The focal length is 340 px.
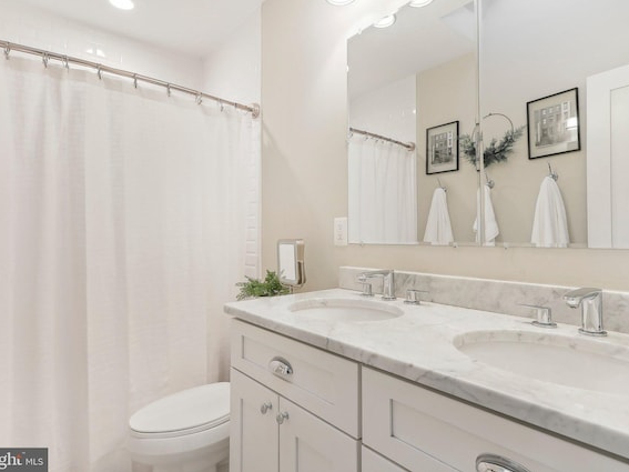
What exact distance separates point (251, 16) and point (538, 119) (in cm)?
184

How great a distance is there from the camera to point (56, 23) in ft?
6.60

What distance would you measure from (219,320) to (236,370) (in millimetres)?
838

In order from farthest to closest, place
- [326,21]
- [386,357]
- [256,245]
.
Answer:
[256,245] > [326,21] > [386,357]

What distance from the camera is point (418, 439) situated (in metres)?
0.58

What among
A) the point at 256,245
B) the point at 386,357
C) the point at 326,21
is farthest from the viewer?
the point at 256,245

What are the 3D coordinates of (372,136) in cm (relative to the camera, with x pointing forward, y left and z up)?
(141, -24, 42)

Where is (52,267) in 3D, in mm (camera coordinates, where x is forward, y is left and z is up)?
(1444, 1080, -128)

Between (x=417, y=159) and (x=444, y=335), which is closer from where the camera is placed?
(x=444, y=335)

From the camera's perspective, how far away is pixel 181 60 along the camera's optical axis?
8.22 feet

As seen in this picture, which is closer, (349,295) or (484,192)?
(484,192)

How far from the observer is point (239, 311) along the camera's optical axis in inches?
42.2

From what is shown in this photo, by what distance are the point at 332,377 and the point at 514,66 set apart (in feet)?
3.37

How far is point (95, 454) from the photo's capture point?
4.93ft

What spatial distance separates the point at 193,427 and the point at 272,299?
592mm

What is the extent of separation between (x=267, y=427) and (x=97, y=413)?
102 cm

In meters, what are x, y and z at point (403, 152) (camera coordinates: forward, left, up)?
(1.28, -0.34, 0.32)

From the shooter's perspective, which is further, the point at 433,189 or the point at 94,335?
the point at 94,335

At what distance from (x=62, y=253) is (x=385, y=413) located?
147 centimetres

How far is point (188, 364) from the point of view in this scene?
175 cm

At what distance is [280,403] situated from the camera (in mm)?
902

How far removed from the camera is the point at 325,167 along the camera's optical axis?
5.25 ft

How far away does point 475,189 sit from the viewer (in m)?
1.08
